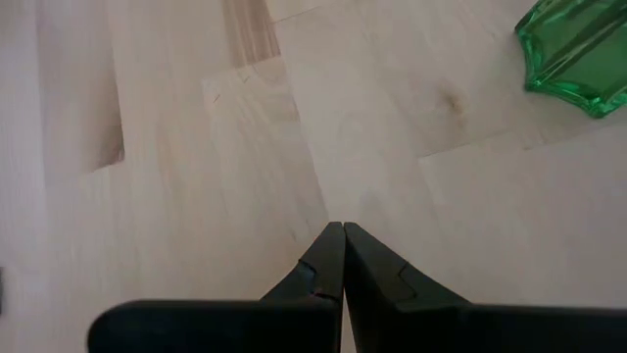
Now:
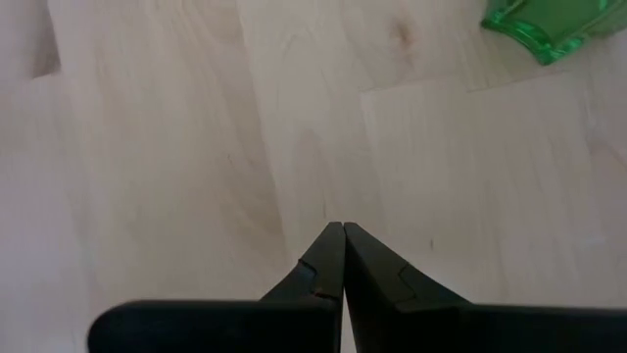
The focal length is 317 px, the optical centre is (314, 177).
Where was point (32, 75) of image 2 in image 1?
[96, 165]
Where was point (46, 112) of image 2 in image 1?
[105, 200]
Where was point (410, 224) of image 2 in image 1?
[494, 291]
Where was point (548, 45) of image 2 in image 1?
[597, 100]
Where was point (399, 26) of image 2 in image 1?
[446, 96]
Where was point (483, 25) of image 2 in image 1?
[526, 88]
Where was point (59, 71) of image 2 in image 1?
[122, 160]
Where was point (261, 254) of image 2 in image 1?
hidden
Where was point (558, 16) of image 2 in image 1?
[603, 73]
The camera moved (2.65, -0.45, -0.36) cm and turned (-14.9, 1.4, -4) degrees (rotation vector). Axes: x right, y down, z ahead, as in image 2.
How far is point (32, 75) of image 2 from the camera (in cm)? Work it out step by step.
In image 1: (96, 165)
Lens distortion: small
Corrected for the turn = (96, 165) rotated by (14.9, -1.4, 4) degrees = (77, 62)
Shift in x = 77 - 32 = 45 px
Pixels from centre = 77 - 314 = -237 px
Depth = (focal length * move right - pixels from centre * move ahead) / shift = (317 * 2.65 - (-237) * (-0.36)) / 45 = (840.05 - 85.32) / 45 = 754.73 / 45 = 16.8 cm
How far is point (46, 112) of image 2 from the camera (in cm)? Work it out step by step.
In image 1: (105, 200)
Lens distortion: small
Corrected for the turn = (105, 200) rotated by (14.9, -1.4, 4) degrees = (91, 101)
Shift in x = 91 - 46 = 45 px
Pixels from centre = 91 - 314 = -223 px
Depth = (focal length * move right - pixels from centre * move ahead) / shift = (317 * 2.65 - (-223) * (-0.36)) / 45 = (840.05 - 80.28) / 45 = 759.77 / 45 = 16.9 cm
